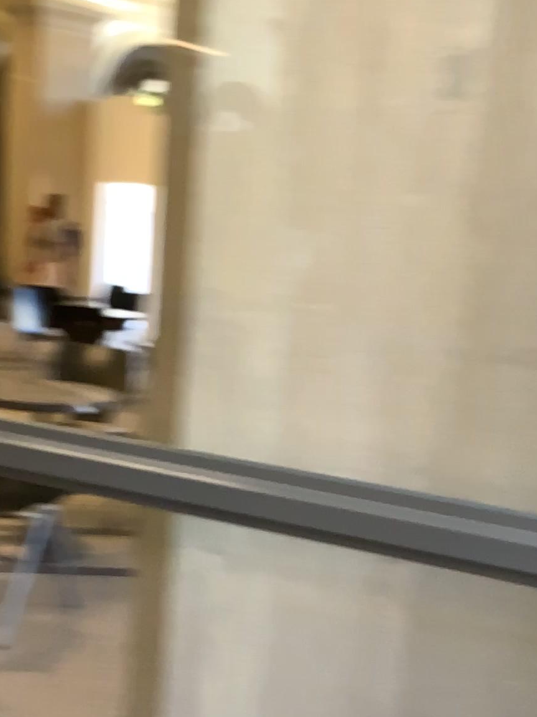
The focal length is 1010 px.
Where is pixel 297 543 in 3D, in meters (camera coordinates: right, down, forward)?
(0.05, 0.31, 1.66)

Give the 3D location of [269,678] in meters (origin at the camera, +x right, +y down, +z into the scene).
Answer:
(0.00, 0.56, 1.71)

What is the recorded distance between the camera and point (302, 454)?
1649 millimetres

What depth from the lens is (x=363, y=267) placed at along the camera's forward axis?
1588 millimetres

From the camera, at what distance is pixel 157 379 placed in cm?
203

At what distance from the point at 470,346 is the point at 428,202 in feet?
0.75

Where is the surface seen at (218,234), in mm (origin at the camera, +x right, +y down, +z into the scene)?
(-82, -202, 1686)

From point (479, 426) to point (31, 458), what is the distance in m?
0.66

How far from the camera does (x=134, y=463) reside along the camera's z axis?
1.32m

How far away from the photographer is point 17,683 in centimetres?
315

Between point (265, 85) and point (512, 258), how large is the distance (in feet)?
1.58

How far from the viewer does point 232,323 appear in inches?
66.4

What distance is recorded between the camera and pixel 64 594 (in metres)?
3.88

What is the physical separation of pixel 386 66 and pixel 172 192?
50 centimetres

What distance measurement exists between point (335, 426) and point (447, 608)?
1.12ft

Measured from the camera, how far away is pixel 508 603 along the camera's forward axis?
1518 millimetres

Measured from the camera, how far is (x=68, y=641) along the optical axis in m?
3.47
